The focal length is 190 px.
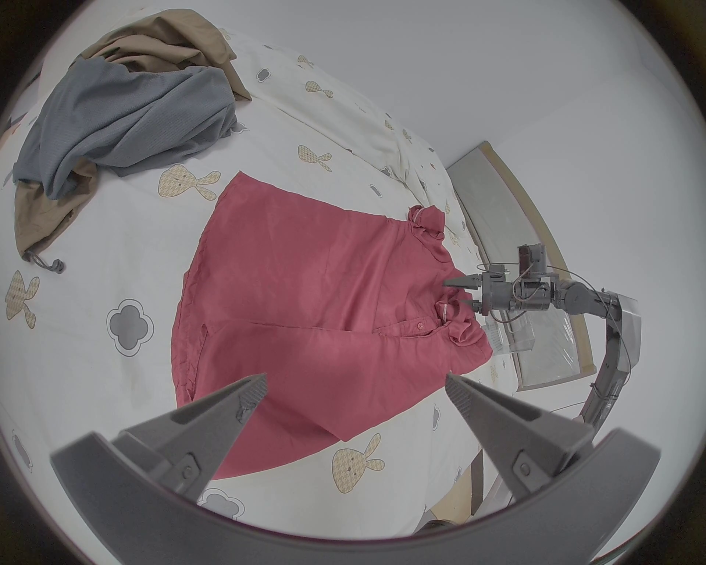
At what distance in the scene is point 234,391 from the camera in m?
0.069

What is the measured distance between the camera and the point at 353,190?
0.389 metres

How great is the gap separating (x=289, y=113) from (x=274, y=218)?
1.221 feet

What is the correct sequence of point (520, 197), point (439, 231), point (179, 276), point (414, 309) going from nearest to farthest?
1. point (179, 276)
2. point (414, 309)
3. point (439, 231)
4. point (520, 197)

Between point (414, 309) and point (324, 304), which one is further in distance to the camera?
point (414, 309)

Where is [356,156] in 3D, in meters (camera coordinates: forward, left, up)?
(0.478, -0.011, 0.358)

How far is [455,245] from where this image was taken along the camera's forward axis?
2.314ft

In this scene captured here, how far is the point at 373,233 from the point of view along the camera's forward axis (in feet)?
1.068

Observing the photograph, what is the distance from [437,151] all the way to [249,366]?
58.10 inches

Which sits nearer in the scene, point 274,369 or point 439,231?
point 274,369

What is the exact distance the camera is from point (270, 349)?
0.564 ft

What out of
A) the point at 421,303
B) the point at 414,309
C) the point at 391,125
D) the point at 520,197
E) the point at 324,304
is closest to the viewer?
the point at 324,304

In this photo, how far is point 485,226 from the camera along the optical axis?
0.984m

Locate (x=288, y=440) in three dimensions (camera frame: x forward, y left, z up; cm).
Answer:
(13.7, 5.9, -14.3)

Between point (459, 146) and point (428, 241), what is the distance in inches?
45.02

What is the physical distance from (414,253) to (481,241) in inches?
34.79

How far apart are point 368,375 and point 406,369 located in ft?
0.262

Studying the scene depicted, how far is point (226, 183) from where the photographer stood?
21.0 centimetres

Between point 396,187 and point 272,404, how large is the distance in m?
0.612

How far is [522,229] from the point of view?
31.50 inches

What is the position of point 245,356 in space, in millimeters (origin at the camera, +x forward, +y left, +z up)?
(156, 100, -69)

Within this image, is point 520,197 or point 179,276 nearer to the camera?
point 179,276

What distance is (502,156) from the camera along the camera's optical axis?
39.09 inches
